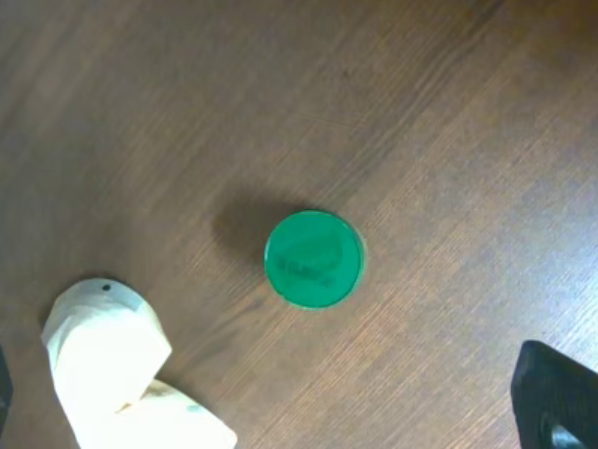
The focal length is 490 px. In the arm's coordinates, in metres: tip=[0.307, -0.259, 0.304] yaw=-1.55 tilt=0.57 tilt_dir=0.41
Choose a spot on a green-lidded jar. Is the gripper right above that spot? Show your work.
Green-lidded jar: at (316, 251)
Going straight down, the gripper lands at: (353, 276)
Gap right in the picture ≈ -0.025 m
Gap up in the picture ≈ 0.016 m
Picture right, in the arm's axes = (cos(yaw), sin(yaw)) = (cos(-1.55), sin(-1.55)) = (0.021, -1.000)
Picture up, in the arm's axes = (-sin(yaw), cos(yaw)) = (1.000, 0.021)
Move = gap right · picture right + gap up · picture up = -0.025 · (0.021, -1.000) + 0.016 · (1.000, 0.021) = (0.015, 0.025) m
Target = tip + move = (0.307, -0.259) + (0.015, 0.025) = (0.322, -0.234) m
Length of the move = √(0.015² + 0.025²) = 0.029 m
Lined up (within 0.02 m)? 0.029 ≥ 0.02, so no
